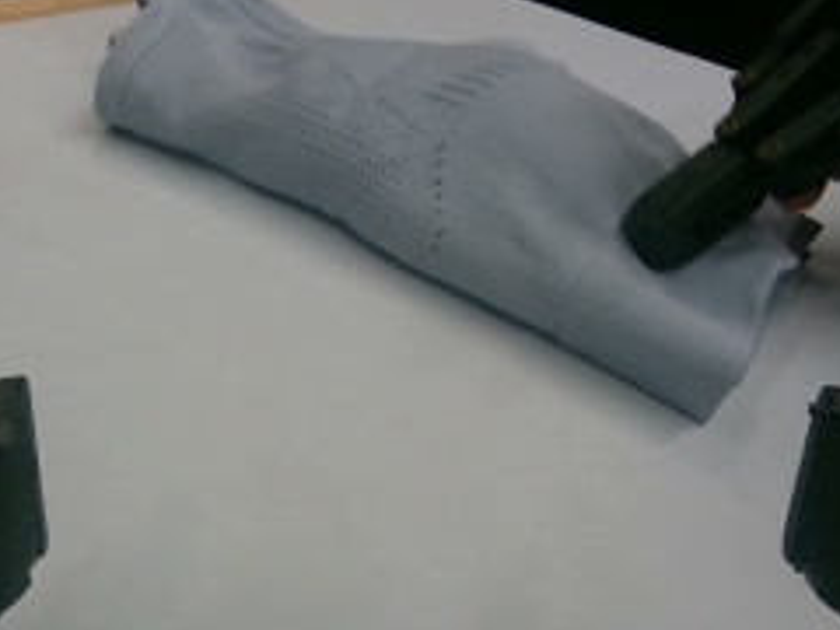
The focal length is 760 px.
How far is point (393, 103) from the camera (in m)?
0.278
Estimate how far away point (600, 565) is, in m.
0.194
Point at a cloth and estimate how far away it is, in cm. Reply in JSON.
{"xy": [425, 155], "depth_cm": 26.9}
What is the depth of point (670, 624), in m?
0.183
